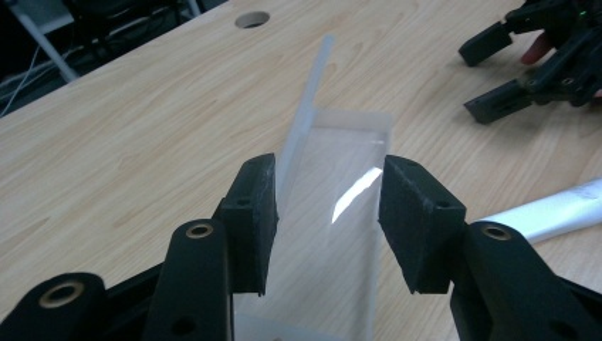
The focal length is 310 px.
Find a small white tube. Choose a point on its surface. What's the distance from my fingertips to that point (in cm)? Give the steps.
Where the fingertips would meet: at (327, 191), depth ≈ 11.4 cm
Small white tube: at (565, 212), depth ≈ 17.7 cm
Forward = object depth − fingertip depth = 17.7 − 11.4 = 6.3 cm
Right of the fingertips ≈ 14.3 cm
Down from the fingertips ≈ 1.7 cm
Total distance = √(forward² + right² + down²) = √(6.3² + 14.3² + 1.7²) = 15.7 cm
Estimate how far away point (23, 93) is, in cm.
153.5
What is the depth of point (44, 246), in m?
0.233
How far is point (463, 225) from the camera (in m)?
0.074
